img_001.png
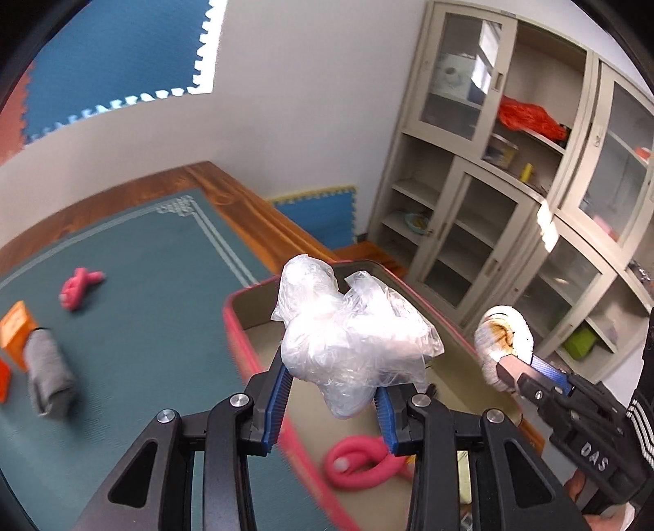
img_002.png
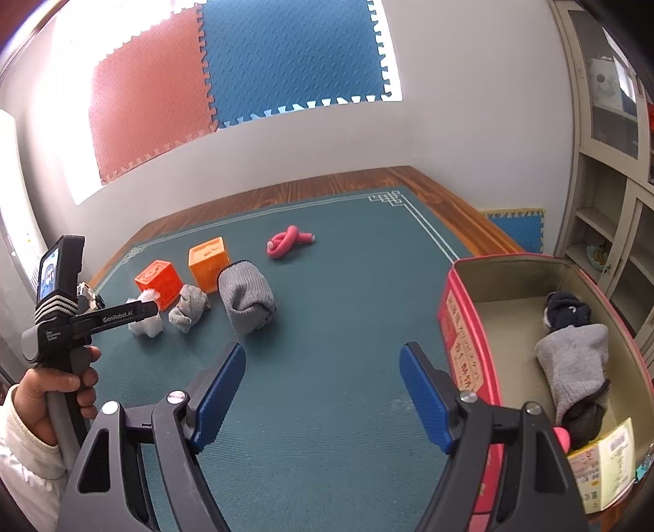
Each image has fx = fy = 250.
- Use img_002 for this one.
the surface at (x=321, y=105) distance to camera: 64.8 cm
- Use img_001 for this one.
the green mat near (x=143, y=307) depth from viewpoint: 23.9 cm
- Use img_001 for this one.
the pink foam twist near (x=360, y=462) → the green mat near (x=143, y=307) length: 28.0 cm
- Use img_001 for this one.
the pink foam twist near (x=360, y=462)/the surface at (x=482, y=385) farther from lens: The surface at (x=482, y=385)
